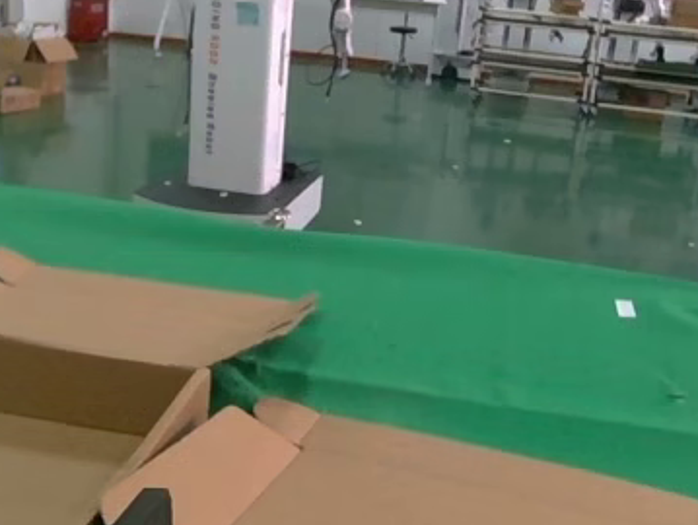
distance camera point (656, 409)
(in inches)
Roughly 21.4 in.
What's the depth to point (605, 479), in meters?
Roughly 0.458 m.
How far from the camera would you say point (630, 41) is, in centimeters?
Roughly 599.2 cm.
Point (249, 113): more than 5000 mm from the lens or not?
No.
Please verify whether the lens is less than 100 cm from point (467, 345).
Yes.
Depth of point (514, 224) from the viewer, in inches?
Roughly 134.4 in.
